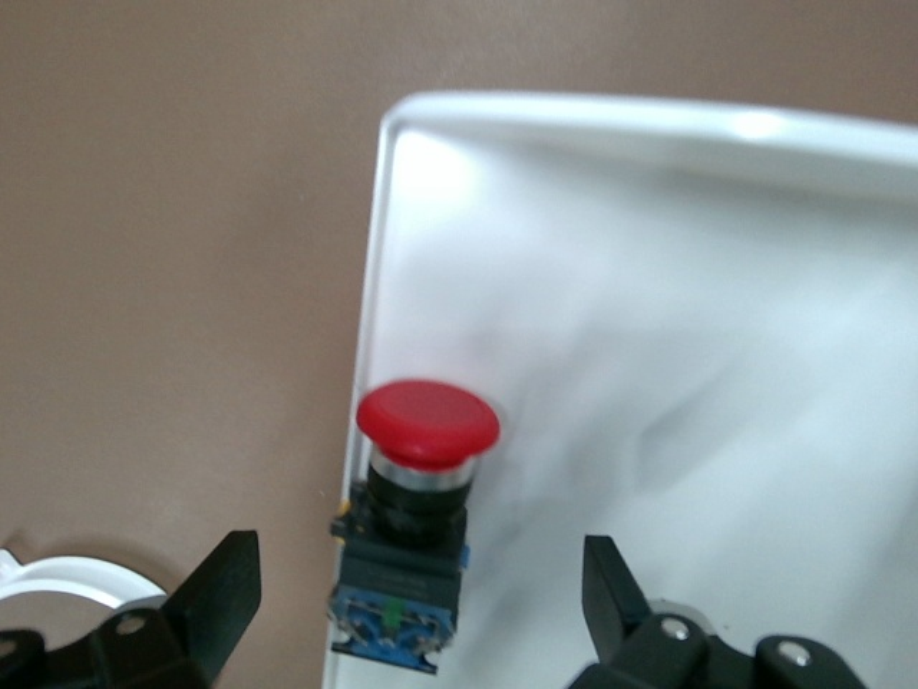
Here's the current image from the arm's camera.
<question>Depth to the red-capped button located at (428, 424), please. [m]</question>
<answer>0.201 metres.</answer>
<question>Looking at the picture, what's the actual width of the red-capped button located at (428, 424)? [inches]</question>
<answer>2.1 inches.</answer>
